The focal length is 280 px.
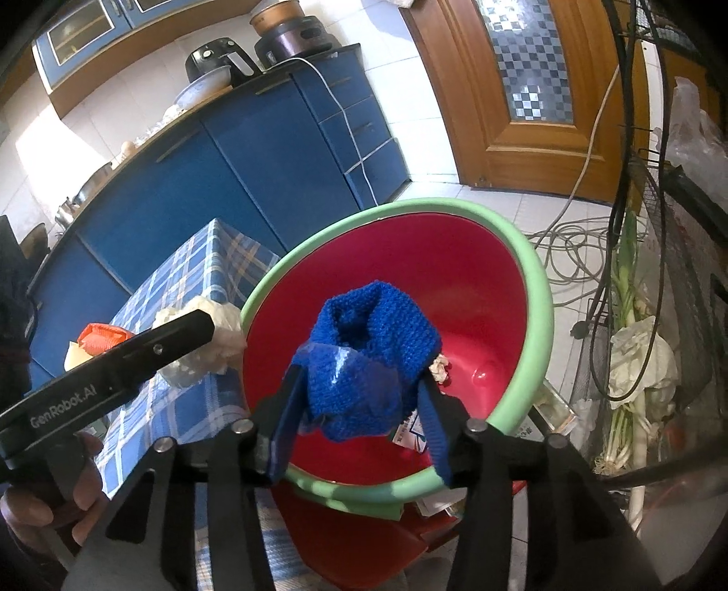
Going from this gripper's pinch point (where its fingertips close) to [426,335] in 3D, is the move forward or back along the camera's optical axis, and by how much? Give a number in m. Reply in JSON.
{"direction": "back", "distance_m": 0.018}

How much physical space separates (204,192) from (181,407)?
2.345 ft

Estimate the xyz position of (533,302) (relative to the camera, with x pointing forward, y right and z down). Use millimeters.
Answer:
(122, 87, 1)

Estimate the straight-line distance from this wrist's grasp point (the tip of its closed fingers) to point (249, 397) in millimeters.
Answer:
107

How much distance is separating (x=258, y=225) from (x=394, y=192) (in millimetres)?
765

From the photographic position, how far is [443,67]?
71.0cm

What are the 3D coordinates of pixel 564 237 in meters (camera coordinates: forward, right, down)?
(0.760, 0.707, -0.221)

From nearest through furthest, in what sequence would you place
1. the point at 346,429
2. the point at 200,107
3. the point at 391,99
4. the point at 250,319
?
the point at 346,429 < the point at 250,319 < the point at 200,107 < the point at 391,99

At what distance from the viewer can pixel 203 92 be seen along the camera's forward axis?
55.6 centimetres

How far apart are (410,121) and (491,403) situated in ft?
3.957

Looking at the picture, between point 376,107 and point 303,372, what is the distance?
1303 millimetres

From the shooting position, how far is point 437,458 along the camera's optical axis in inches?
2.99

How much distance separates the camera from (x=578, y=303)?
0.611m

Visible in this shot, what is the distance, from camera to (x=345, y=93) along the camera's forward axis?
0.903 m

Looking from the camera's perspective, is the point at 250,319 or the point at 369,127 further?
the point at 369,127

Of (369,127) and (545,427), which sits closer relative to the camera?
(545,427)

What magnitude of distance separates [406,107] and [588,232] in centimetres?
91.2

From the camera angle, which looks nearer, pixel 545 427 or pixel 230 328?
pixel 230 328

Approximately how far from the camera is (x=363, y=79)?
36.94 inches

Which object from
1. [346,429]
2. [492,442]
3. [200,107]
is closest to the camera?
[492,442]

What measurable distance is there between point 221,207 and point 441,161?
98.1 centimetres

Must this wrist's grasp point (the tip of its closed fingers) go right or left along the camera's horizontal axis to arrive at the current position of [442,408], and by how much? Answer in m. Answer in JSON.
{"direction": "right", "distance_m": 0.027}

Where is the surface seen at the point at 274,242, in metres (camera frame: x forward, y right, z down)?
(0.901, -0.290, -0.198)

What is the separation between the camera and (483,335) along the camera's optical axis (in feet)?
1.051

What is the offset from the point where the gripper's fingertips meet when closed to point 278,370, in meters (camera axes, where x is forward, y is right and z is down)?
(0.131, -0.082, 0.031)

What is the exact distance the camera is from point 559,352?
1.853 ft

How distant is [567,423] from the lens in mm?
264
